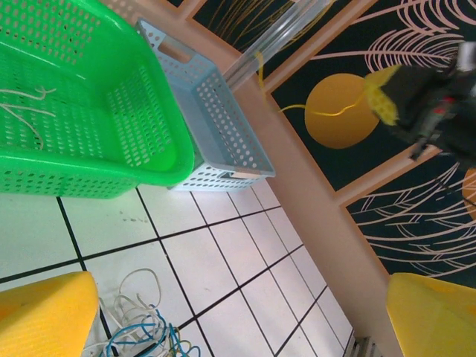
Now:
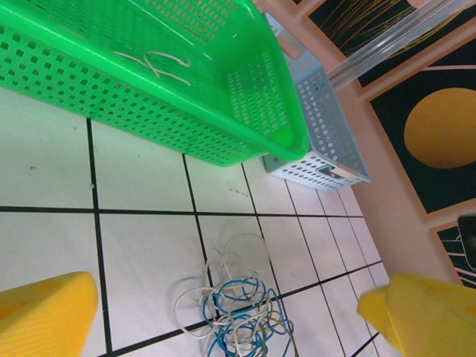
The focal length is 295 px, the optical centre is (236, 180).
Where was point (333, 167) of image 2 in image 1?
[232, 173]
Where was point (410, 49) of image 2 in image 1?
[297, 40]
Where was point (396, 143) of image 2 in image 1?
[300, 130]
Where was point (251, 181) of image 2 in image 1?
[149, 203]
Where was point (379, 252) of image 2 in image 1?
[300, 236]
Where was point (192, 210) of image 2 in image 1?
[75, 257]
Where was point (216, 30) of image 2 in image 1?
[83, 48]
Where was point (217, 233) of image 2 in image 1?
[111, 273]
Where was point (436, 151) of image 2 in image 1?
[333, 133]
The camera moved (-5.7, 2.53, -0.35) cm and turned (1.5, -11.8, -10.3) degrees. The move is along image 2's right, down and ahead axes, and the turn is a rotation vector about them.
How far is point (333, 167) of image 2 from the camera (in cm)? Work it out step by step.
In image 1: (232, 173)
Lens distortion: small
Corrected for the turn = (232, 173) rotated by (-1.5, 11.8, 10.3) degrees = (294, 186)
Parallax in x = 294 − 333 = -39 px
Pixels from centre = 294 − 236 = 58 px
Depth = (focal length × move right − pixels from centre × move ahead) / parallax = (295 × (-5.7) − 58 × (-0.35)) / (-39) = (-1681.5 − (-20.3)) / (-39) = -1661.2 / (-39) = 42.6 cm
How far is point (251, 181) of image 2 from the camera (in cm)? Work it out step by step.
In image 1: (149, 203)
Lens distortion: small
Corrected for the turn = (149, 203) rotated by (-1.5, 11.8, 10.3) degrees = (208, 200)
Parallax in x = 208 − 251 = -43 px
Pixels from centre = 208 − 236 = -28 px
Depth = (focal length × move right − pixels from centre × move ahead) / parallax = (295 × (-5.7) − (-28) × (-0.35)) / (-43) = (-1681.5 − 9.8) / (-43) = -1691.3 / (-43) = 39.3 cm
